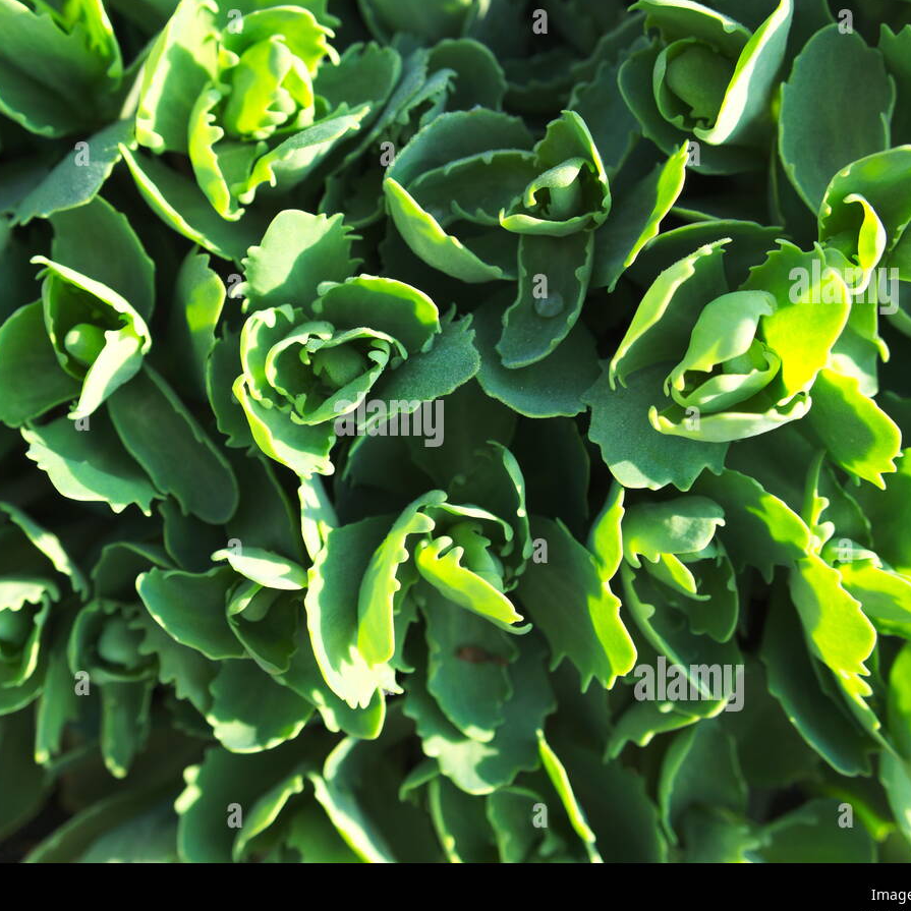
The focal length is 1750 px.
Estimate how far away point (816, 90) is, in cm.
40.1
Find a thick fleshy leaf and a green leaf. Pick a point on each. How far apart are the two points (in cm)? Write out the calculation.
Thick fleshy leaf: pixel (853, 107), depth ≈ 40.4 cm
Green leaf: pixel (344, 611), depth ≈ 40.0 cm
Gap across the image ≈ 16.6 cm
Depth gap = 40.4 - 40.0 = 0.4 cm
Distance = √(gap across the image² + depth gap²) = √(16.6² + 0.4²) = 16.6 cm
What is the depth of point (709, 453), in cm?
39.2
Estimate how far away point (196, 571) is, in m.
0.43
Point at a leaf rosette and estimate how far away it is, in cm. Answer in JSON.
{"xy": [524, 216], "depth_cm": 39.3}
